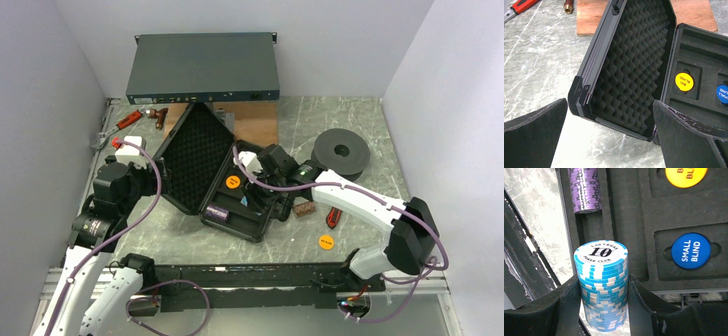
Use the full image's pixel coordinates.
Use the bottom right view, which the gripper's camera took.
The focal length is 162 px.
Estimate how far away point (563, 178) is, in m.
0.218
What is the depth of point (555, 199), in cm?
28.0
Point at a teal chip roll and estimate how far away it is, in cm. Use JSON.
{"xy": [601, 261], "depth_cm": 11.0}
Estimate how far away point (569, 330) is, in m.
0.101
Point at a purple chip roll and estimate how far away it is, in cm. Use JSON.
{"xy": [584, 188], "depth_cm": 19.7}
